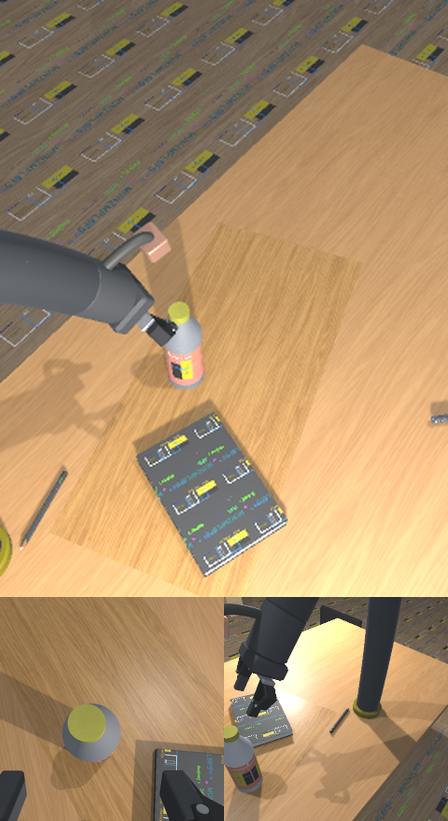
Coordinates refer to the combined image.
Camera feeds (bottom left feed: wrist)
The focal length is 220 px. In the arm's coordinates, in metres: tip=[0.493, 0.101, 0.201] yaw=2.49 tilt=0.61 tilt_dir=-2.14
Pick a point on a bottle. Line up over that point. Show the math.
Bottle: pixel (90, 730)
Spot straight below the gripper: (102, 769)
Gap right in the picture: about -0.004 m
Gap up in the picture: about 0.036 m
Picture right, in the arm's axes = (cos(yaw), sin(yaw)) = (cos(2.49), sin(2.49)) = (-0.795, 0.606)
Picture up, in the arm's axes = (-sin(yaw), cos(yaw)) = (-0.606, -0.795)
Move = gap right * picture right + gap up * picture up = -0.004 * (-0.795, 0.606) + 0.036 * (-0.606, -0.795) = (-0.019, -0.031) m
Goal = tip + move = (0.493, 0.101) + (-0.019, -0.031) = (0.474, 0.070) m
Length of the move = sqrt((-0.019)^2 + (-0.031)^2) = 0.036 m
Lined up already (within 0.02 m)? 0.036 >= 0.02, so no
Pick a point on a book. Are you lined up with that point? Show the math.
Book: pixel (203, 773)
Spot straight below the gripper: (102, 769)
Gap right in the picture: about 0.142 m
Gap up in the picture: about -0.005 m
Picture right, in the arm's axes = (cos(yaw), sin(yaw)) = (cos(2.49), sin(2.49)) = (-0.795, 0.606)
Picture up, in the arm's axes = (-sin(yaw), cos(yaw)) = (-0.606, -0.795)
Move = gap right * picture right + gap up * picture up = 0.142 * (-0.795, 0.606) + (-0.005) * (-0.606, -0.795) = (-0.110, 0.090) m
Goal = tip + move = (0.493, 0.101) + (-0.110, 0.090) = (0.383, 0.191) m
Length of the move = sqrt((-0.110)^2 + 0.090^2) = 0.142 m
Lined up (within 0.02 m)? 0.142 >= 0.02, so no
